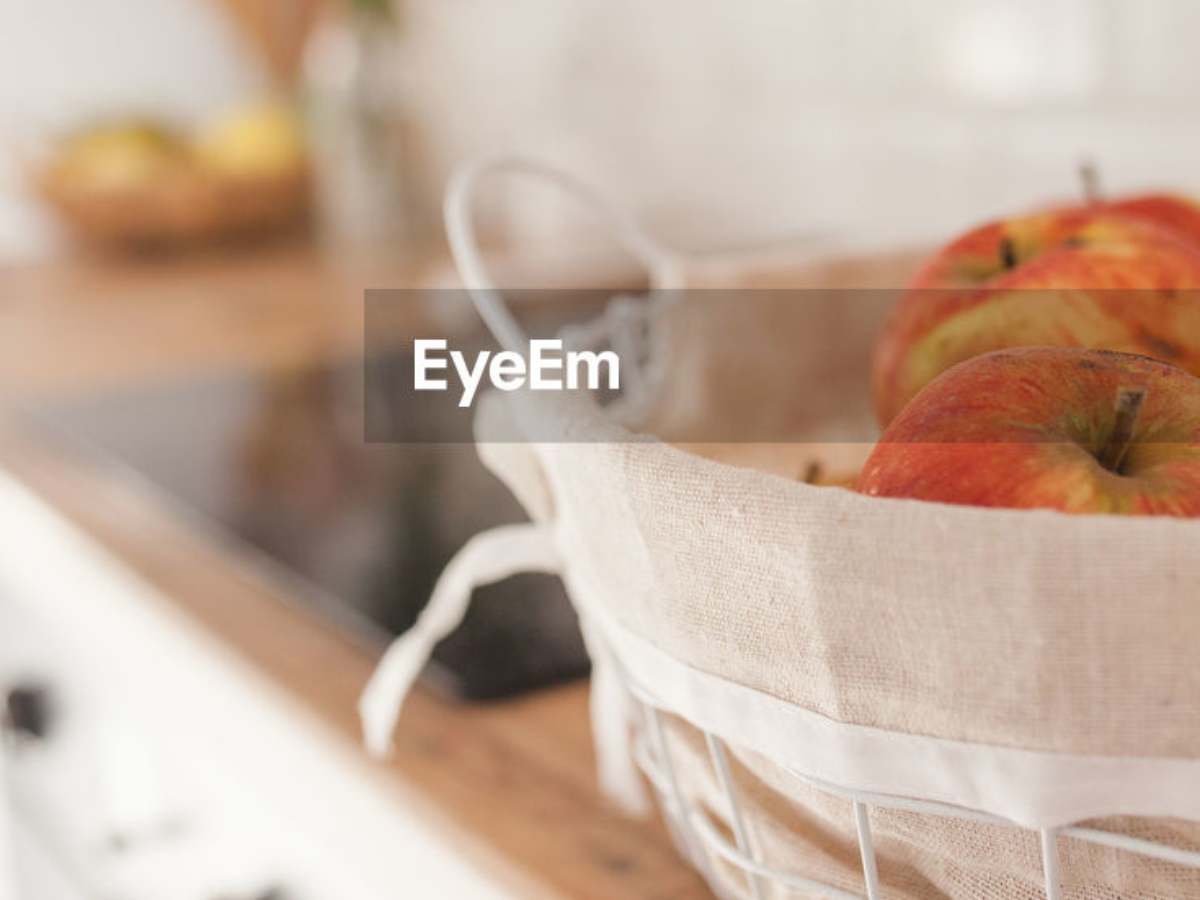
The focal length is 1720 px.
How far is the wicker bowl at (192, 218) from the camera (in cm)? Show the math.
Edge pixels: (53, 214), (314, 207)
True size ≈ 27.3 cm
Apparent size = √((314 − 53)² + (214 − 207)²) = 261 px
Distance = focal length × true size / apparent size = 1720 × 27.3 / 261 = 179.9 cm
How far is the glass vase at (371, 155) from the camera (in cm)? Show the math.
Edge pixels: (354, 15), (388, 265)
True size ≈ 25.8 cm
Apparent size = √((388 − 354)² + (265 − 15)²) = 252 px
Distance = focal length × true size / apparent size = 1720 × 25.8 / 252 = 176.1 cm
